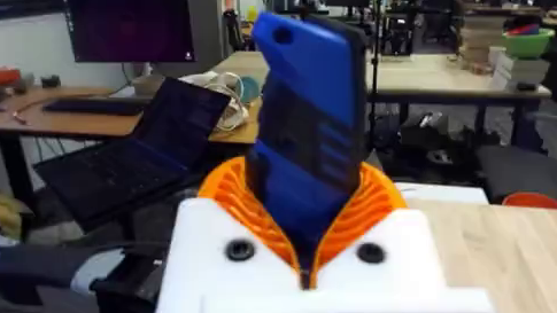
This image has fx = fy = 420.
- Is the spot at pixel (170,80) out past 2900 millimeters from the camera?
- no
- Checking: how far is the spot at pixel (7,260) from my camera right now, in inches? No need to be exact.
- Close to 17 inches.
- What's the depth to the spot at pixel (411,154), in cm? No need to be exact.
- Around 264 centimeters.
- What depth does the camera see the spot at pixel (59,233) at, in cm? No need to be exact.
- Somewhere near 223 centimeters.
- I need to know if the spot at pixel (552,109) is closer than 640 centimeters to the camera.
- yes
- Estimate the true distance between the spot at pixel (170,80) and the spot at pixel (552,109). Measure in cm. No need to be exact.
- About 403 centimeters apart.
